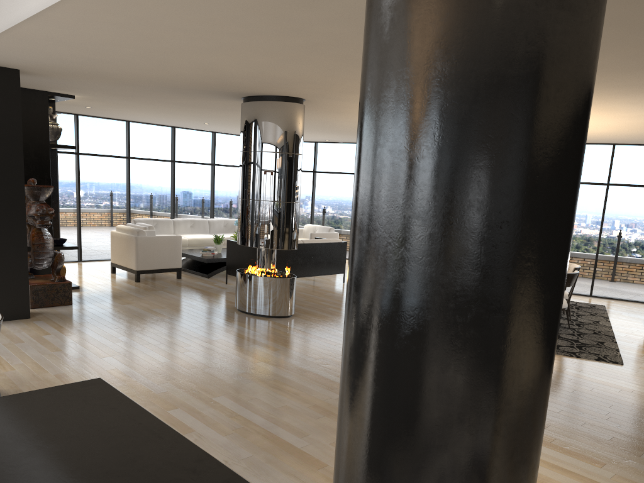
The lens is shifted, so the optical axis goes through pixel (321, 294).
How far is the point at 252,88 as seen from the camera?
20.4 feet

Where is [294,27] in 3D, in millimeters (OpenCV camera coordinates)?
(-187, -1784, 3714)

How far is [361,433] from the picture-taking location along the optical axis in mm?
2266

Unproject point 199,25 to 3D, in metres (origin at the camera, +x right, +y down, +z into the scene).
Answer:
(-0.84, -1.84, 3.79)

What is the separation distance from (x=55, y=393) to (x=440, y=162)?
1459 millimetres

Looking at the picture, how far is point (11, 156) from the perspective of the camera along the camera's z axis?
19.8 ft

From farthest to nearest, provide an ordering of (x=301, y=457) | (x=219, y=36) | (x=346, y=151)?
(x=346, y=151)
(x=219, y=36)
(x=301, y=457)

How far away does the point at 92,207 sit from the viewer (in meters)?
10.7

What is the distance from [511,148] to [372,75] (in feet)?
1.89

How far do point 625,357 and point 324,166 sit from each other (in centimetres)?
867

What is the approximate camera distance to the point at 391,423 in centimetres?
219

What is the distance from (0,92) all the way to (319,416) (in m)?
4.82

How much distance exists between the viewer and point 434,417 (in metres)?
2.13

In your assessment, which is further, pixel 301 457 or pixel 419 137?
pixel 301 457

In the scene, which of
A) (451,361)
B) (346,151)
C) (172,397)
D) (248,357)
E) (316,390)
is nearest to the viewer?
(451,361)

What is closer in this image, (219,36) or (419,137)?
(419,137)

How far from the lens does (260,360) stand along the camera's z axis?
214 inches

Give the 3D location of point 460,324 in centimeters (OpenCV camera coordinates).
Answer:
(51, 11, 206)

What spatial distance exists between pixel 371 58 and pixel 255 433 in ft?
8.69

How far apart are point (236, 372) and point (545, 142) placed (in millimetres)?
3689

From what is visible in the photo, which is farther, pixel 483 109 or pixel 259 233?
pixel 259 233

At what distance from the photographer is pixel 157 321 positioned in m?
6.65

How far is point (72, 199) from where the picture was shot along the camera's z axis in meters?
10.4
